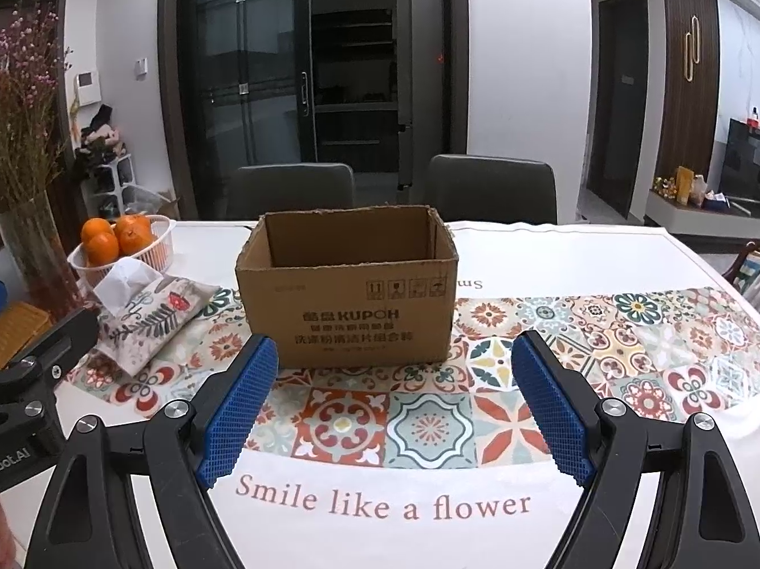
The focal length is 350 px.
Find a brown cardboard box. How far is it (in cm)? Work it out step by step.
Location: (345, 287)
Endpoints: (241, 294), (455, 281)
Apparent size = sqrt((455 - 241)**2 + (294 - 281)**2) = 214 px
Real size ~ 22.6 cm
Distance = focal length * real size / apparent size = 350 * 22.6 / 214 = 37.0 cm
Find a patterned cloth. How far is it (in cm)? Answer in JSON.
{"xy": [677, 354], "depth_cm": 37.1}
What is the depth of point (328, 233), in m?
0.477
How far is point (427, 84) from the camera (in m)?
1.608
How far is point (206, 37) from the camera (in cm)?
141.6
